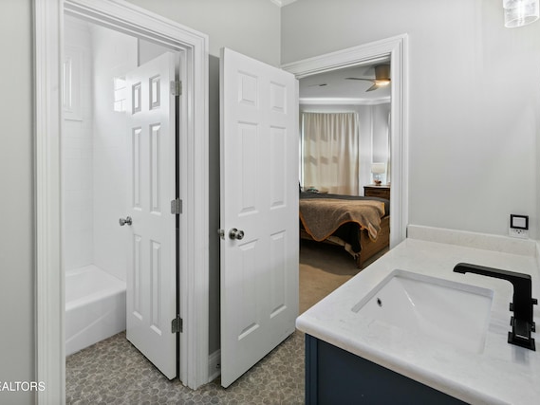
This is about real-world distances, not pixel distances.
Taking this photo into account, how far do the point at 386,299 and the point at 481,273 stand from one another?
411mm

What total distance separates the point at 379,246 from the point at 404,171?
9.57 ft

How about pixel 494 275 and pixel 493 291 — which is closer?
pixel 494 275

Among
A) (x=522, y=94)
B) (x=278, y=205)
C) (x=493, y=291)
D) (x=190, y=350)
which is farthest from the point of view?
(x=278, y=205)

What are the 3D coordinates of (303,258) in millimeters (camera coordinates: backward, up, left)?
(-4551, -790, -466)

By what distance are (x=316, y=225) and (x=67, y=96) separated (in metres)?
3.20

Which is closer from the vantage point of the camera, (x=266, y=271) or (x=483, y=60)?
(x=483, y=60)

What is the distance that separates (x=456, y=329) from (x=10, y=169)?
5.56ft

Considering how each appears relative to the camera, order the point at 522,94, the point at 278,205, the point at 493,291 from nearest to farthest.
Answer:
the point at 493,291
the point at 522,94
the point at 278,205

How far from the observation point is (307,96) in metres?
7.07

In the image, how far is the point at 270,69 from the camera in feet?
6.78

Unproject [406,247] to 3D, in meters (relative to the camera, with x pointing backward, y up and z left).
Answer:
(-1.73, -0.24, -0.73)

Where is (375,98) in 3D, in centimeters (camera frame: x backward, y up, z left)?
(-722, 233, -234)

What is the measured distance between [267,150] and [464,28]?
48.1 inches

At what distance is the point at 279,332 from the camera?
7.57ft

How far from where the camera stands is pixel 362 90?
21.5 ft

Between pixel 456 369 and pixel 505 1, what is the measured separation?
5.21ft

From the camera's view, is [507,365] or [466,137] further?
[466,137]

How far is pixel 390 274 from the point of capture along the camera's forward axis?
1.30 meters

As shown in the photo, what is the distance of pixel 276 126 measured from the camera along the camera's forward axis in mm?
2136

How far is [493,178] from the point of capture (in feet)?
5.38

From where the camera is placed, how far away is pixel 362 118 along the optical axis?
24.9 ft

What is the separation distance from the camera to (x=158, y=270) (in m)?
2.01
